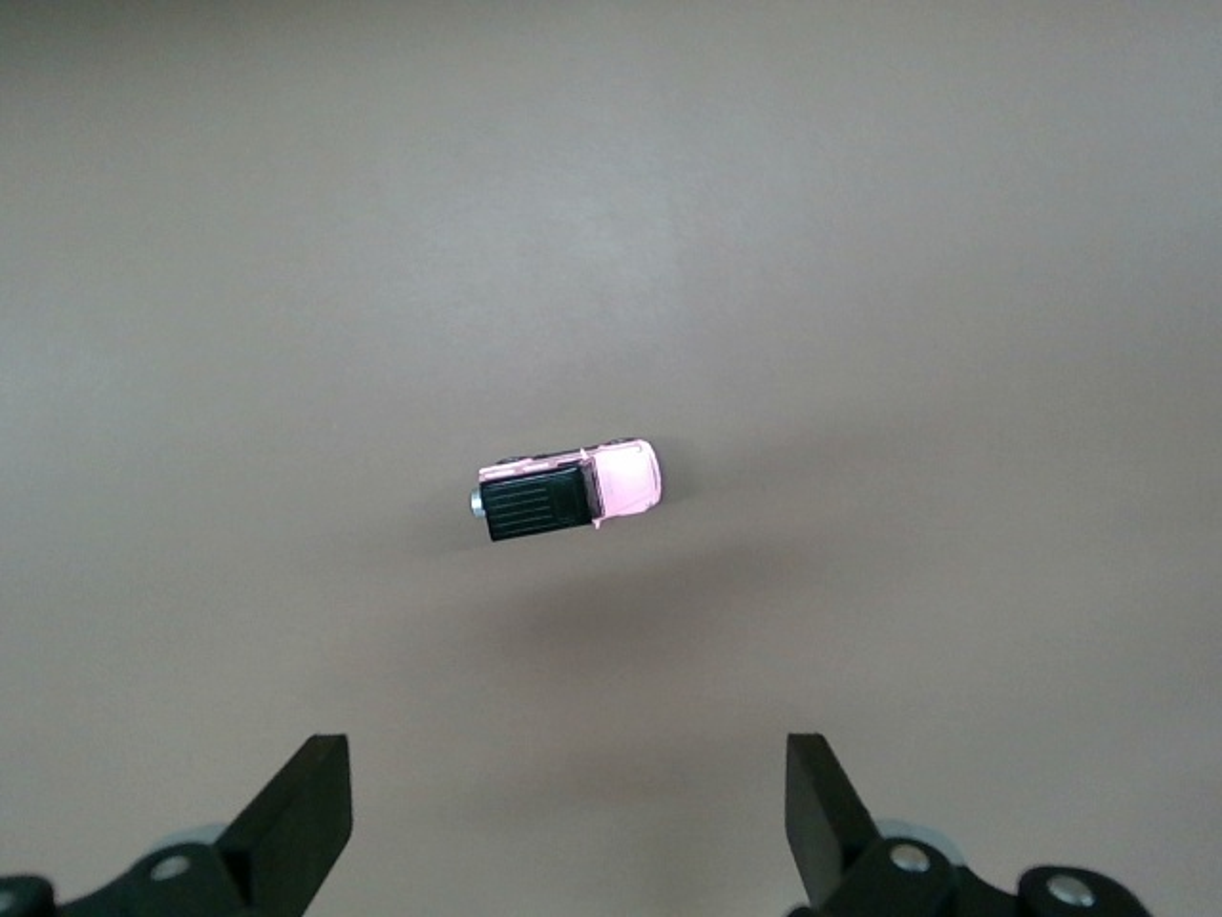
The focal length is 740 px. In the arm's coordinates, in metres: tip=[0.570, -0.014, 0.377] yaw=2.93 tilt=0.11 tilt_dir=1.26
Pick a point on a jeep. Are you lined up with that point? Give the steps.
Jeep: pixel (568, 493)
Going straight down, the gripper lands at: (607, 454)
Gap right in the picture ~ -0.027 m
Gap up in the picture ~ -0.021 m
Picture right, in the arm's axes = (cos(yaw), sin(yaw)) = (cos(2.93), sin(2.93)) = (-0.978, 0.210)
Picture up, in the arm's axes = (-sin(yaw), cos(yaw)) = (-0.210, -0.978)
Move = gap right * picture right + gap up * picture up = -0.027 * (-0.978, 0.210) + (-0.021) * (-0.210, -0.978) = (0.031, 0.015) m
Goal = tip + move = (0.570, -0.014) + (0.031, 0.015) = (0.601, 0.001) m
Length of the move = sqrt(0.031**2 + 0.015**2) = 0.034 m
Lined up (within 0.02 m)? 0.034 >= 0.02, so no
